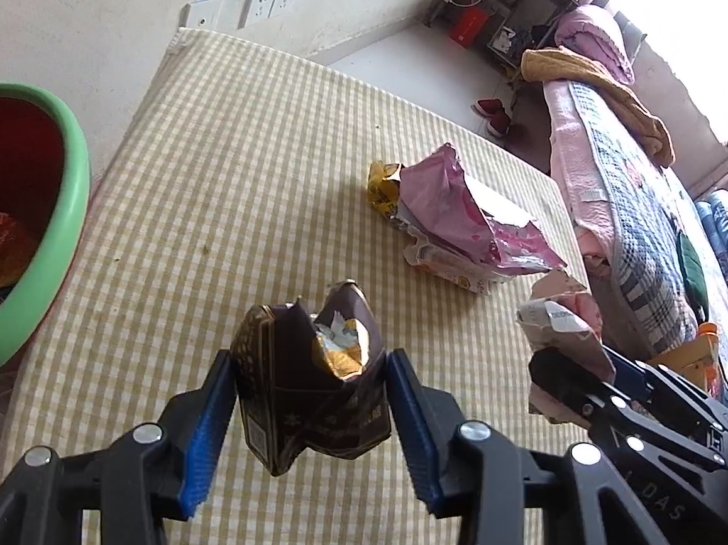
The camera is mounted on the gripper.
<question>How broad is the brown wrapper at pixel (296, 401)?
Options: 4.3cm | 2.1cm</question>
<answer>4.3cm</answer>
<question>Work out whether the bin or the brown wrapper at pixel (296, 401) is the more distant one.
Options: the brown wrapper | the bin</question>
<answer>the bin</answer>
